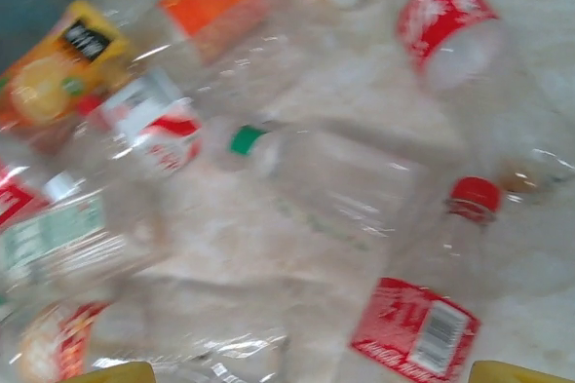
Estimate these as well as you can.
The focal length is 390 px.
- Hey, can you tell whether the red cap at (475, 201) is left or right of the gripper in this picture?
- Right
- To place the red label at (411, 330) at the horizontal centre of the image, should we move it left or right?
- Left
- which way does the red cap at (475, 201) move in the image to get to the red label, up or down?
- Down
